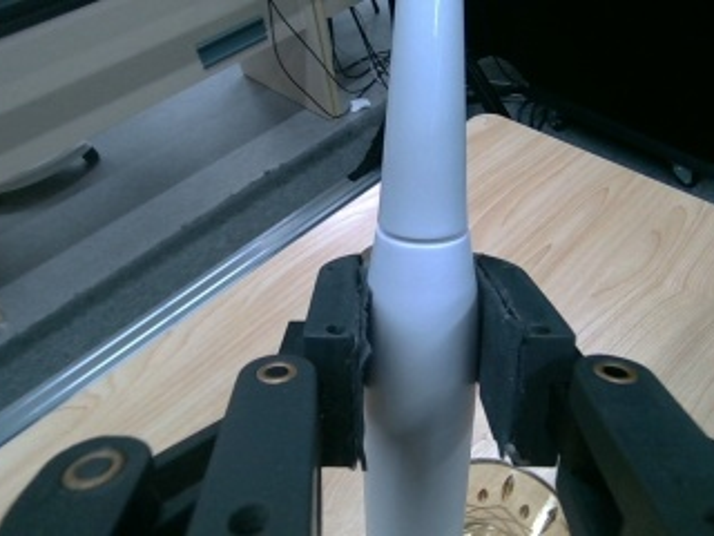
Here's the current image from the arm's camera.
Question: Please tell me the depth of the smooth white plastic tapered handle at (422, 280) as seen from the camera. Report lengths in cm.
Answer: That's 8.7 cm.

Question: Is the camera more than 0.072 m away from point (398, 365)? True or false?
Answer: True

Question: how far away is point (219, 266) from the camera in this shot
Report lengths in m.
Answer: Roughly 1.295 m.

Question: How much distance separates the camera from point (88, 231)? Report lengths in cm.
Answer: Point (88, 231) sits about 146.0 cm away.

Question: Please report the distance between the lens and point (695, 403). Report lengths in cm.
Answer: About 31.9 cm from the camera.

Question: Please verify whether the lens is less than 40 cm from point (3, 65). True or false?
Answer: False

